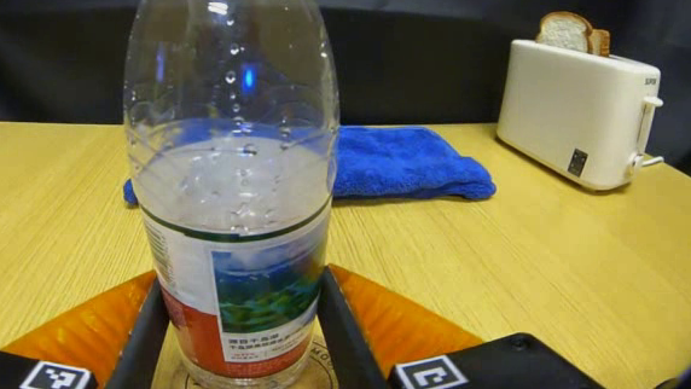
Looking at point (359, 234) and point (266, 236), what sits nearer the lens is point (266, 236).
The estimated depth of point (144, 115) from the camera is 8 cm.
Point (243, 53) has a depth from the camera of 8 cm.
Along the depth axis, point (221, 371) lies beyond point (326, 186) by 3 cm.
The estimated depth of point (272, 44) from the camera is 8 cm.
